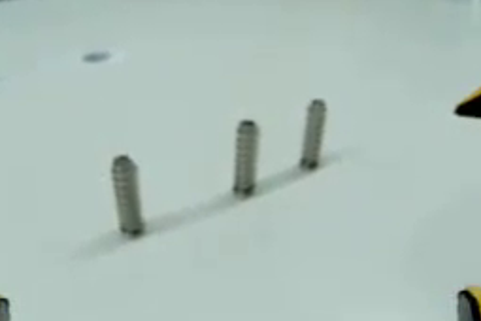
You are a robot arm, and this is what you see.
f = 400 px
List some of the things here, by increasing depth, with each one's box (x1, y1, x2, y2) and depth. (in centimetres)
metal spring: [111, 155, 145, 236], 22.5 cm
metal spring: [234, 121, 258, 196], 26.7 cm
metal spring: [300, 100, 326, 170], 30.4 cm

